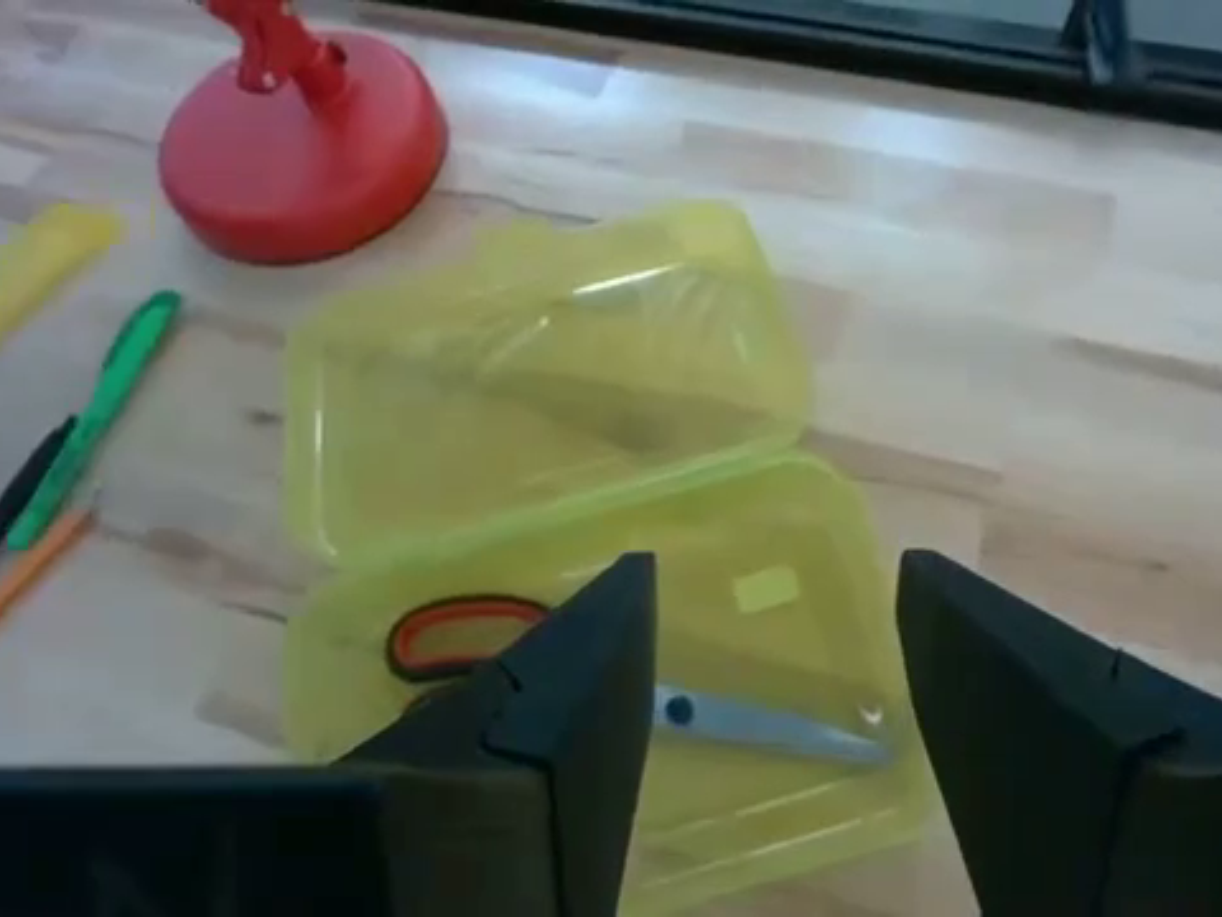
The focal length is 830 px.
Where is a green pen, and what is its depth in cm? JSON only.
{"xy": [113, 383], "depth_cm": 39.7}
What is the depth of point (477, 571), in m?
0.349
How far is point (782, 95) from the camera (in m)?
0.451
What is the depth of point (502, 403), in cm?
38.4
